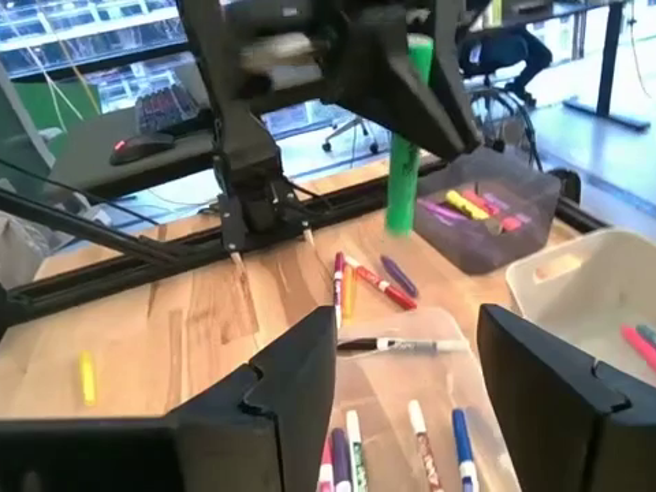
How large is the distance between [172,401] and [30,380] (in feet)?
0.628

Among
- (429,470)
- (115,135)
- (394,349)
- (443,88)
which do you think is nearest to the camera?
(443,88)

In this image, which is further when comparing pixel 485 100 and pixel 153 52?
pixel 153 52

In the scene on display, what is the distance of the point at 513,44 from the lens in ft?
8.973

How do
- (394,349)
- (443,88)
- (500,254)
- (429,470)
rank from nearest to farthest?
(443,88), (429,470), (394,349), (500,254)

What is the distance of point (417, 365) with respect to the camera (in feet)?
1.354

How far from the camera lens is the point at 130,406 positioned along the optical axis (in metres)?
0.452

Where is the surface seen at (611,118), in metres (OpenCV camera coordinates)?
(1.958, -0.884, 2.861)

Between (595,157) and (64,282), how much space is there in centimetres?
275.2

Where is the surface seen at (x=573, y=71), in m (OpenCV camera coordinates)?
(2.065, -1.470, 3.521)

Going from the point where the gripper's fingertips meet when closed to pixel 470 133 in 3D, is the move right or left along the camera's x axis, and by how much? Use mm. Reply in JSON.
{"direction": "right", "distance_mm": 49}

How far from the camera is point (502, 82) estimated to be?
2.977 m

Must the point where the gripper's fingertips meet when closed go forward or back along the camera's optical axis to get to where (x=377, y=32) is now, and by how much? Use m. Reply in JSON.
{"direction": "forward", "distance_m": 0.084}

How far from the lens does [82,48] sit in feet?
10.409

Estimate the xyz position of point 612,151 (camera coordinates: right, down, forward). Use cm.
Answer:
(171.9, -57.4, 250.2)

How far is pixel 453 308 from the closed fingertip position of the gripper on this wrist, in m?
0.381

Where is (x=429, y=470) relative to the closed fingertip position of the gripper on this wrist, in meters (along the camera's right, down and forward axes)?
(0.054, 0.147, 0.211)

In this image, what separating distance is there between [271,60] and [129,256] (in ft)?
1.820

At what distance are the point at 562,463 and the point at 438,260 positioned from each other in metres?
0.489

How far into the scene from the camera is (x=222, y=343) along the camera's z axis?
0.502m

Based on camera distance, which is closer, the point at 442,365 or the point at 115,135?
the point at 442,365

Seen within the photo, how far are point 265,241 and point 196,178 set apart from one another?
40.9 centimetres

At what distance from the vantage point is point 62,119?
2.863 m

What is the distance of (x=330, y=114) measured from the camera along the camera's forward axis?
3.649 m

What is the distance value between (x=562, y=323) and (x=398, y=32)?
13.26 inches

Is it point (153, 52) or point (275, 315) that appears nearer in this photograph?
point (275, 315)

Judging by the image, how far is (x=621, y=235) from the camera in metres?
0.381
